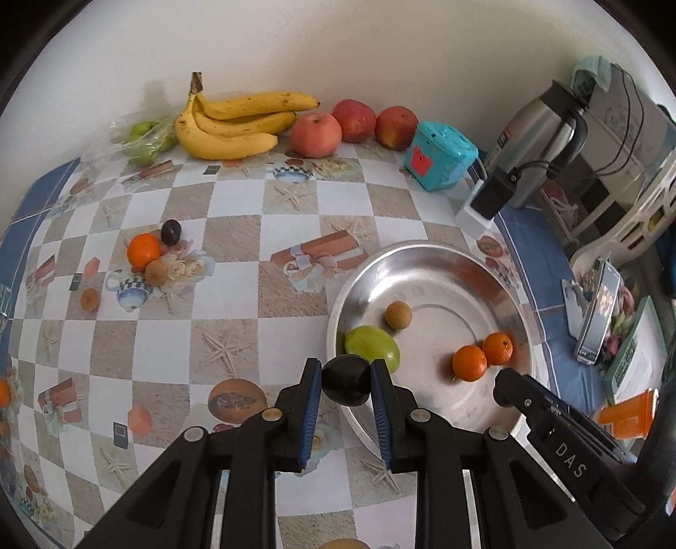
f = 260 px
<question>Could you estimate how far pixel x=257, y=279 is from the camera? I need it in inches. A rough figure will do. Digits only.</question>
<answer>10</answer>
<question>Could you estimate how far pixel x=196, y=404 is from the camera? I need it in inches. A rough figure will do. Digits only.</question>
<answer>7</answer>
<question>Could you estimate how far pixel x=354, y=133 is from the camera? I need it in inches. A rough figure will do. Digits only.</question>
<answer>14</answer>
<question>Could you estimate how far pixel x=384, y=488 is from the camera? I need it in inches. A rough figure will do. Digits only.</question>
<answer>7</answer>
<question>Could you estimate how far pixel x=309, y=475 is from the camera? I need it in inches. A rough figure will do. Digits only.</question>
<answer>7</answer>
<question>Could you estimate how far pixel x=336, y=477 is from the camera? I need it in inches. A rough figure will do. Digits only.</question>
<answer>7</answer>
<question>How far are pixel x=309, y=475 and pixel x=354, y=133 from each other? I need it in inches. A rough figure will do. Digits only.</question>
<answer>17</answer>
